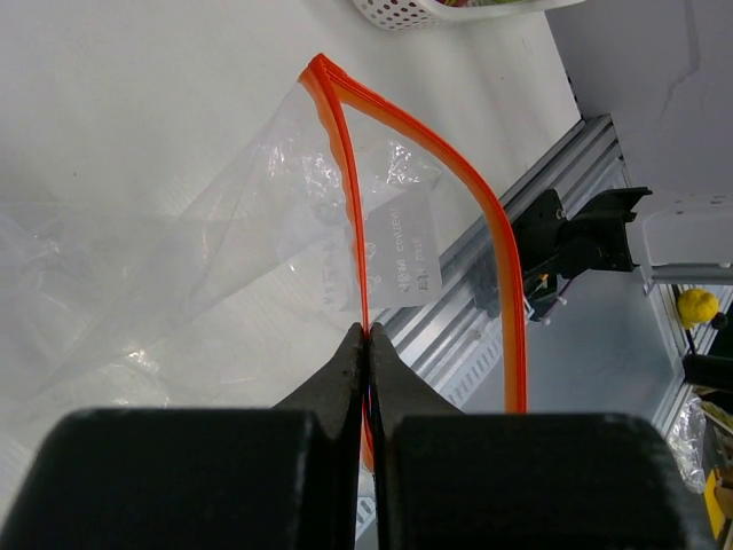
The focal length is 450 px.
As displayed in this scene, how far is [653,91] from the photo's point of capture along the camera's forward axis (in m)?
0.64

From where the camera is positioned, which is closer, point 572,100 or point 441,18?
point 441,18

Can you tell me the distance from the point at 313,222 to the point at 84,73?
19.0 cm

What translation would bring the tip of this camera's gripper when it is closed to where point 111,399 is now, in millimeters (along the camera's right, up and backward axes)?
(-174, -70, -153)

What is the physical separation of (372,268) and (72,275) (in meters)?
0.24

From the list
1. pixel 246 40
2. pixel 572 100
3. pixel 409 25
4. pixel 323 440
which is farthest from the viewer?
pixel 572 100

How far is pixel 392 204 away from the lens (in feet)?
1.42

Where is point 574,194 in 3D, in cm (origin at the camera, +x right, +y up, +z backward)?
(29.9, 11.3, -63.8)

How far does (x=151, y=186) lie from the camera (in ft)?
1.05

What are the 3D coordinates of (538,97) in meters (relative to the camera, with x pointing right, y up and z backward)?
(0.232, 0.236, -0.598)

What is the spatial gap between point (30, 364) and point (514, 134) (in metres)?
0.55

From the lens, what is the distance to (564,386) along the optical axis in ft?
2.04

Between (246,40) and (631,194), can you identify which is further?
(631,194)

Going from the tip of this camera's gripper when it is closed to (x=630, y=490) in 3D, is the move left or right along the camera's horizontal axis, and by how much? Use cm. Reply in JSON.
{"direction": "right", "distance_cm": 2.0}

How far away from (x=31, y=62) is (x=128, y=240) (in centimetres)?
12.3

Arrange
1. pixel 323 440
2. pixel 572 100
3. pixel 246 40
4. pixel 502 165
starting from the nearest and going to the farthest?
1. pixel 323 440
2. pixel 246 40
3. pixel 502 165
4. pixel 572 100

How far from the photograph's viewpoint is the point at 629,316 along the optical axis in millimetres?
734

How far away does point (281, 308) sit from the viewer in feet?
1.24

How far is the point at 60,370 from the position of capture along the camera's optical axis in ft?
0.94

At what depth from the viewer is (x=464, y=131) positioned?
51.1 cm

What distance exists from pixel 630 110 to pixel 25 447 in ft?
2.68

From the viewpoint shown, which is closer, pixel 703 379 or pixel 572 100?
pixel 572 100

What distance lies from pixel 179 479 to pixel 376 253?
1.298ft

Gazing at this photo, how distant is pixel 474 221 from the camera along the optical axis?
0.52 m

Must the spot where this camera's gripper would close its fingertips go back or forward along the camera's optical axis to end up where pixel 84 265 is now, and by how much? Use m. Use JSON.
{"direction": "forward", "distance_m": 0.146}

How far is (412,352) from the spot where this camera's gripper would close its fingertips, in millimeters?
324

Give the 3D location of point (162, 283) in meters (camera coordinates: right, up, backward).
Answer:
(-0.150, -0.008, -0.323)
